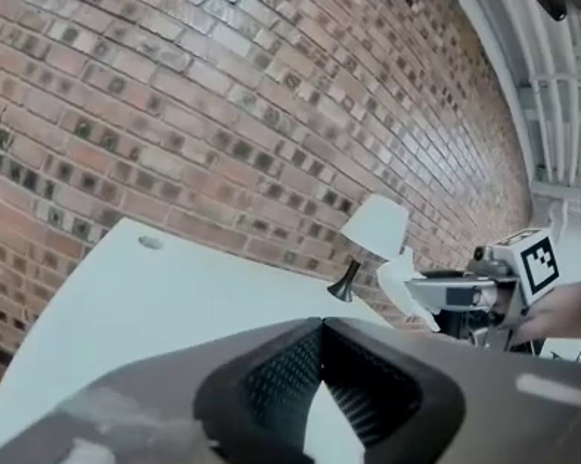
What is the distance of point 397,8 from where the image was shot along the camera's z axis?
55.7 centimetres

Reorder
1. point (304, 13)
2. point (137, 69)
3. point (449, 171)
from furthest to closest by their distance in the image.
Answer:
point (449, 171)
point (304, 13)
point (137, 69)

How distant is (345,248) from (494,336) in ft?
2.17

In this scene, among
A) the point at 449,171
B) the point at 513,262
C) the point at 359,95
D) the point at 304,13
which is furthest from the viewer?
the point at 449,171

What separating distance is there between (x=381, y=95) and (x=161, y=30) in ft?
2.36

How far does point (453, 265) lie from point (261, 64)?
158.6 centimetres

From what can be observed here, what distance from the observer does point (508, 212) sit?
60.86 inches

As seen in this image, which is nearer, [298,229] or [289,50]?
[289,50]

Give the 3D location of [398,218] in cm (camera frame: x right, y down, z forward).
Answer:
(33.7, -3.7, 64.7)

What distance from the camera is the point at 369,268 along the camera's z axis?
0.94m

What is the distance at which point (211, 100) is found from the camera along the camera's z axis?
0.51 m

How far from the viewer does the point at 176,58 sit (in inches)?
17.05

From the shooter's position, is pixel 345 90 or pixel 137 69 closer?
pixel 137 69

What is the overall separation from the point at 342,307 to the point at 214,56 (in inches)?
31.62

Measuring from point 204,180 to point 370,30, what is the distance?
2.497ft

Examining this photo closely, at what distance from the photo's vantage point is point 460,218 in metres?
1.15

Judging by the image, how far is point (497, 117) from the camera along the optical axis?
103.3 centimetres

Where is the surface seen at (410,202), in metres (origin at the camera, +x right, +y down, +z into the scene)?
(0.537, -0.125, 0.906)

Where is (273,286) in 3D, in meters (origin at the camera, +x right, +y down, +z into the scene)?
(-0.046, 0.148, 0.604)

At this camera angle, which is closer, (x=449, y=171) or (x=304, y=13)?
(x=304, y=13)

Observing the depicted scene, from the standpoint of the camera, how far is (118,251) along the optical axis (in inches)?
15.24

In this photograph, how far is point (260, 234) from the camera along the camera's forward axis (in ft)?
2.26

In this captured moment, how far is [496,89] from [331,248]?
1.59 meters
